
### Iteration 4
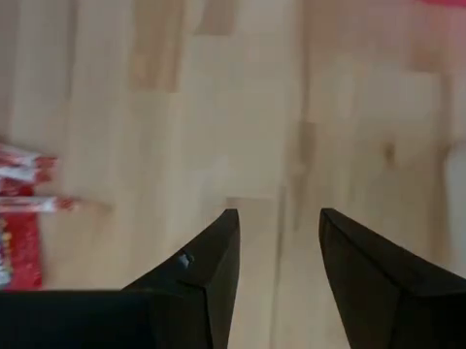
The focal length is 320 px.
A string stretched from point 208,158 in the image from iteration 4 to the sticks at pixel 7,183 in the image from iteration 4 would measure 158 mm.
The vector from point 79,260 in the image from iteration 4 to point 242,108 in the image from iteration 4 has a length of 177 mm.

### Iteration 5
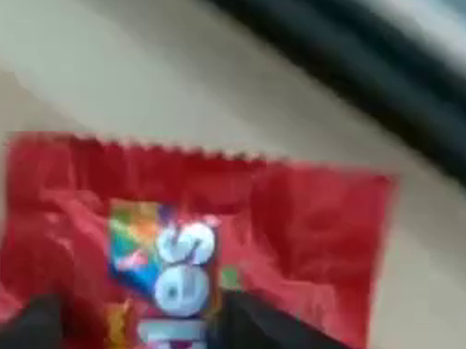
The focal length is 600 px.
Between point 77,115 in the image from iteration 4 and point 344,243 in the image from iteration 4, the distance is 244 mm.
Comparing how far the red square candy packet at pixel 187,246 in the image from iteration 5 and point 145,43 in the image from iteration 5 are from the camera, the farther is point 145,43 in the image from iteration 5.
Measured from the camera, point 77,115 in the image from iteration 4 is 262 mm away.
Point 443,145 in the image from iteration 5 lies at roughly 187 mm from the camera.
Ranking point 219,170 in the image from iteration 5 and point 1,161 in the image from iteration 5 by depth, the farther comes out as point 1,161 in the image from iteration 5.
